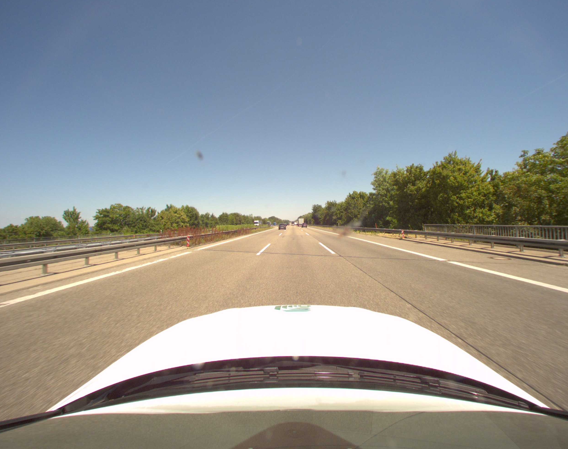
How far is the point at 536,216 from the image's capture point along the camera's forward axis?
11.5 metres

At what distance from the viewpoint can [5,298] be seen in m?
4.79

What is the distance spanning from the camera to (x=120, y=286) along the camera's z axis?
18.5 ft

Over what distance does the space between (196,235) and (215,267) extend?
8610mm

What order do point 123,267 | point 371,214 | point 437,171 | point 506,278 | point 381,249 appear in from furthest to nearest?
point 371,214
point 437,171
point 381,249
point 123,267
point 506,278

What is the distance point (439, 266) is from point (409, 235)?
1266 centimetres

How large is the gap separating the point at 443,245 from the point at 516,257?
14.0 feet

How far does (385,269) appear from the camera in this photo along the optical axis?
274 inches

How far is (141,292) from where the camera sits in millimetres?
5051

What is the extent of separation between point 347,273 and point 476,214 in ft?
54.7

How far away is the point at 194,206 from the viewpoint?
72461mm

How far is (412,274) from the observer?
615 centimetres

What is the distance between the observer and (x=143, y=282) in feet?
19.5

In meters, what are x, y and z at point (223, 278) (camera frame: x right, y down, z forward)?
(-1.67, 1.46, 6.24)

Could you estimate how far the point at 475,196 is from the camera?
1711 cm

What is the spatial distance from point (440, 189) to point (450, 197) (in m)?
3.33

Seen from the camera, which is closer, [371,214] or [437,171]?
[437,171]

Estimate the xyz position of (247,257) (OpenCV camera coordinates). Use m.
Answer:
(-1.59, 1.42, 9.89)

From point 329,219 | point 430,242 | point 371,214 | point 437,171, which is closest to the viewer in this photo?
point 430,242

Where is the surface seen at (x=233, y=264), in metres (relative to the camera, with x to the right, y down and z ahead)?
(-1.83, 1.44, 8.26)

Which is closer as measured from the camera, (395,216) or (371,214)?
(395,216)

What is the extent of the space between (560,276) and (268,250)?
10256 millimetres
